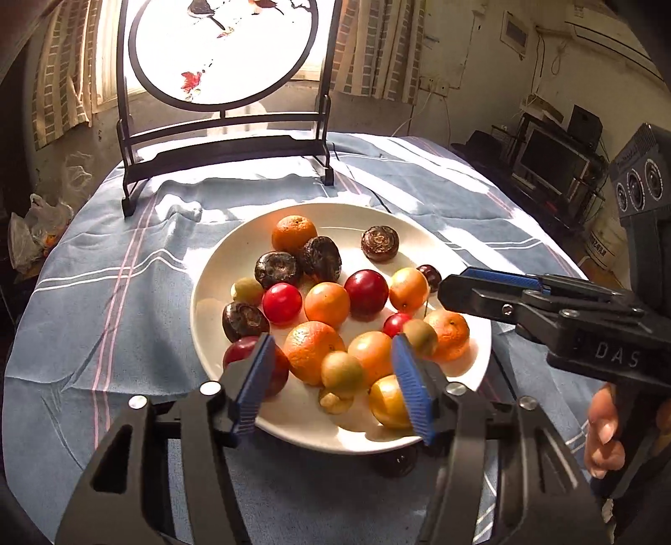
- Is the dark dried fruit at 381,239 skinnier than 2.5 centimetres? Answer yes or no.
= no
- Which direction, right or left, gets the blue cloth at 138,343 over to the white plate at 294,417?
= right
- For a robot that picked up the blue cloth at 138,343, which way would it carry it to reach the dark dried fruit at 381,239, left or right in the frame?
= right
- Moving the dark dried fruit at 381,239 toward the blue cloth at 138,343: up or down, as seen in the picture?
= down
- The blue cloth at 138,343 is fixed in place. Closer to the camera or farther from it: which way does the dark dried fruit at 381,239 have to go to reach it?
= closer
